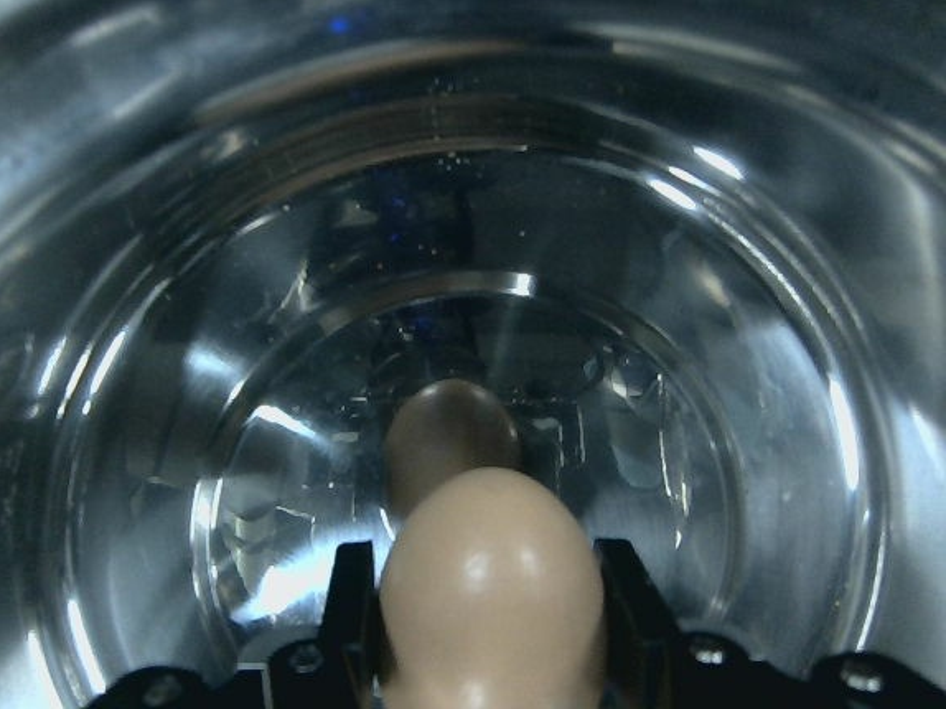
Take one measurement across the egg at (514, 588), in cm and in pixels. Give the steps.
Physical size ≈ 4.0 cm
Opposite edges: (379, 588), (602, 588)
Size in pixels = 602 - 379 = 223 px
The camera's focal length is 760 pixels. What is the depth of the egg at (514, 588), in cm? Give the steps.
Distance = focal length * physical size / size in pixels = 760 * 4.0 / 223 = 13.6 cm
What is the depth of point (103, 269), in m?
0.131
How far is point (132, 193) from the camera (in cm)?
11.8
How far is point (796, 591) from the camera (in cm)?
17.5
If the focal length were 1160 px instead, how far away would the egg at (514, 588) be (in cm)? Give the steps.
Distance = focal length * physical size / size in pixels = 1160 * 4.0 / 223 = 20.8 cm
